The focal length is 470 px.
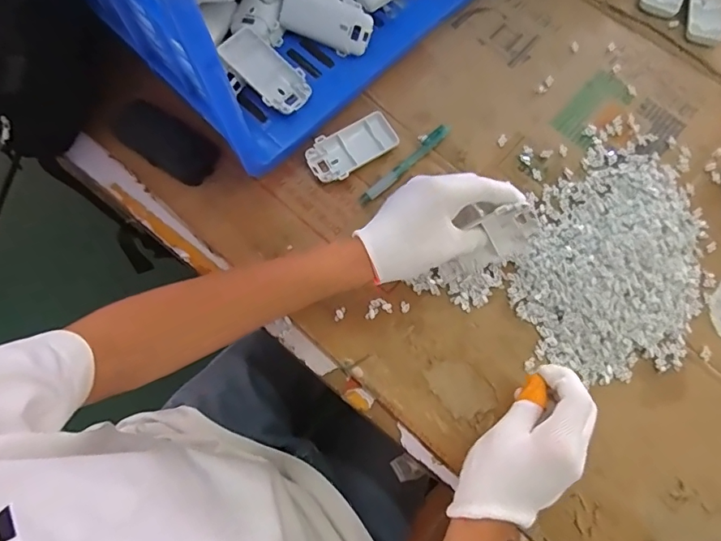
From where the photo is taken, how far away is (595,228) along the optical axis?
460mm

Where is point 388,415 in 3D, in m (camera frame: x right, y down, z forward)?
(0.027, 0.136, 0.442)

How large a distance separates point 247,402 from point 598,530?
35.5 centimetres

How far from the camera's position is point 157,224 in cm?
49.4

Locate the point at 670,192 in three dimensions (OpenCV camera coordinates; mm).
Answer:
(318, -80, 474)

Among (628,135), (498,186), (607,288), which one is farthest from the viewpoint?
(628,135)

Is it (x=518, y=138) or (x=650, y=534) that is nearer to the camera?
(x=650, y=534)

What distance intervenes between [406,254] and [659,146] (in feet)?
1.078

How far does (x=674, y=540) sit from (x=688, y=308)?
0.207m

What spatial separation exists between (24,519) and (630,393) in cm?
46.7

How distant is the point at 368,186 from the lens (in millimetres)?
500

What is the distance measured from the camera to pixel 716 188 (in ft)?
1.588

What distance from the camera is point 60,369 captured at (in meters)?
0.341

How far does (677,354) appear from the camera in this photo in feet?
1.425

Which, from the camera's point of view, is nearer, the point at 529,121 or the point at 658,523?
the point at 658,523

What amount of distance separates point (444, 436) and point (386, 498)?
0.171m

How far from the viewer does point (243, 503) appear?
0.414 m

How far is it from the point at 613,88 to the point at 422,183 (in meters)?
0.299

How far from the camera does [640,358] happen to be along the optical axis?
437 mm

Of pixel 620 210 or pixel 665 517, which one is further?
pixel 620 210

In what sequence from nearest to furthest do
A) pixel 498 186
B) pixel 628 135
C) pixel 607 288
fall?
pixel 498 186, pixel 607 288, pixel 628 135

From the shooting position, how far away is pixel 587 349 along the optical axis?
43.7cm

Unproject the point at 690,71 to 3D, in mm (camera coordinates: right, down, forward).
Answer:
(377, -227, 526)
